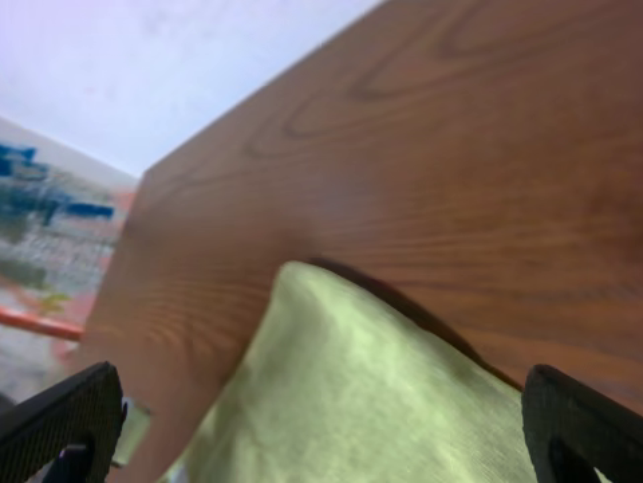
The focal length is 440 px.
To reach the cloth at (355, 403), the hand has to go right.
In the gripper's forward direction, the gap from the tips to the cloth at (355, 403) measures 12cm.
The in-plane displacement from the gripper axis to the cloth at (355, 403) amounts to 2cm right and 12cm down.
